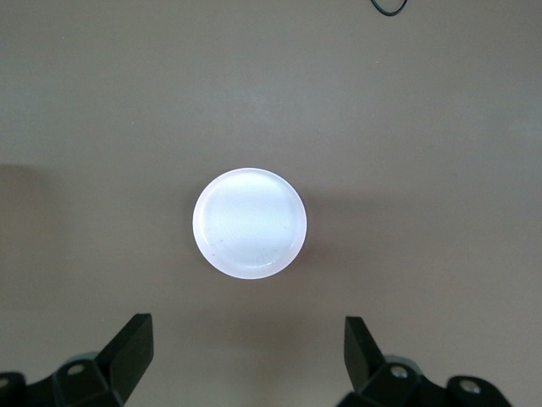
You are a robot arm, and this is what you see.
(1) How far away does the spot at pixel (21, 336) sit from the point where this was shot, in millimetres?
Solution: 584 millimetres
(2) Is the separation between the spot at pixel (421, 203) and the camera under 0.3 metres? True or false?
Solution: False
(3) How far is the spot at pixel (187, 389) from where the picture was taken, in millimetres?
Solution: 598 millimetres
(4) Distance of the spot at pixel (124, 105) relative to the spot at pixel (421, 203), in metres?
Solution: 0.512 metres
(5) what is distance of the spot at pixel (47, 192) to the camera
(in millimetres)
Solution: 546 millimetres
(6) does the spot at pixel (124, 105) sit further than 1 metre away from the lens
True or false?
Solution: False
